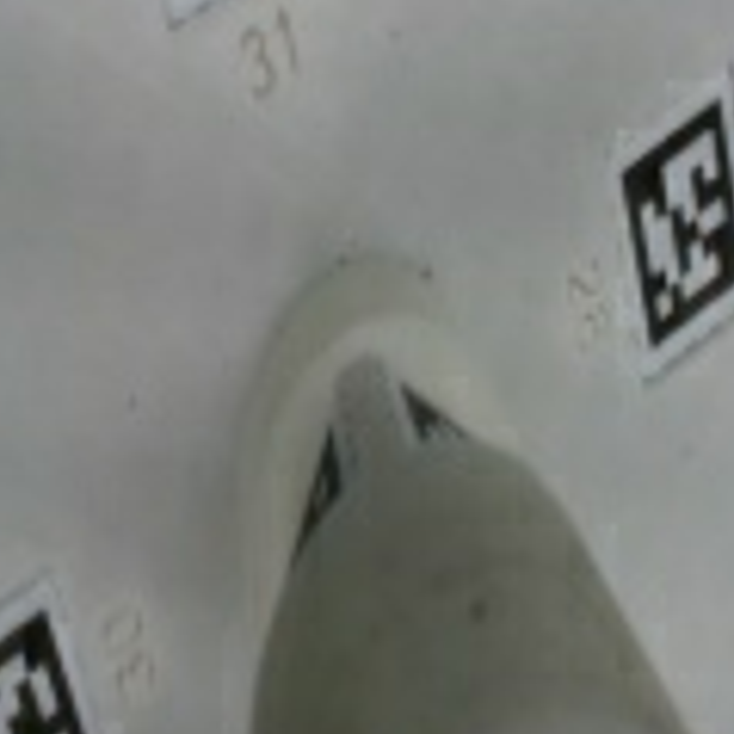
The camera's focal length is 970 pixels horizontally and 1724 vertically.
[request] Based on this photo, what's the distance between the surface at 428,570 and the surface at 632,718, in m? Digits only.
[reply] 0.021
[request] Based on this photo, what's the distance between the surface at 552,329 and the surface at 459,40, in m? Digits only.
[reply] 0.034
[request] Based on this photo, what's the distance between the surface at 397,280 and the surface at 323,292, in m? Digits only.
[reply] 0.013
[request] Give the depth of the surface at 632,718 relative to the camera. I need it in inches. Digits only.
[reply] 2.9
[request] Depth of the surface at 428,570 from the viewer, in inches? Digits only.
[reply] 3.4
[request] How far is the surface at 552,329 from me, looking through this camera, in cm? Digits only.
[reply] 17.4
